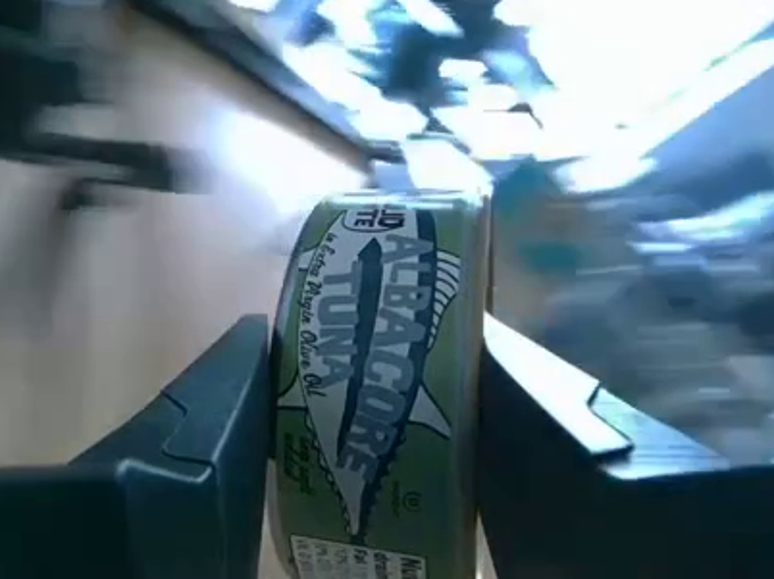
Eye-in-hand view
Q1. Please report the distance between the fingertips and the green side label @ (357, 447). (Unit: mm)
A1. Around 29 millimeters, I'd say.

